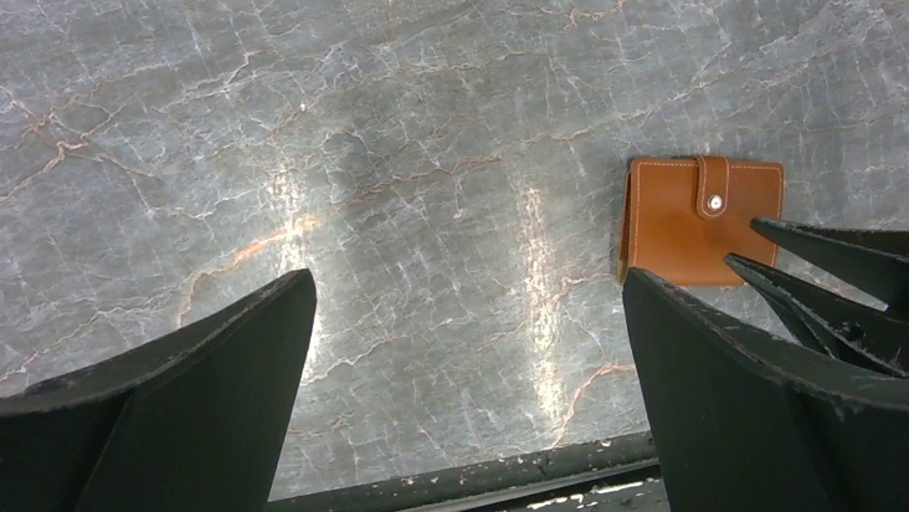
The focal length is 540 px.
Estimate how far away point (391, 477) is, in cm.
33.3
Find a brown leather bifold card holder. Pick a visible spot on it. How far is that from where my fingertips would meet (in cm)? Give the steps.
Where the fingertips would meet: pixel (468, 282), depth ~ 14.9 cm
Brown leather bifold card holder: pixel (696, 198), depth ~ 32.7 cm
Ahead = object depth - fingertip depth = 32.7 - 14.9 = 17.8 cm
Right of the fingertips ~ 13.6 cm
Down from the fingertips ~ -2.9 cm
Distance = sqrt(ahead**2 + right**2 + down**2) = sqrt(17.8**2 + 13.6**2 + (-2.9)**2) = 22.6 cm
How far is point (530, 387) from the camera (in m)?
0.34
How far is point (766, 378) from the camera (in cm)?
7.8
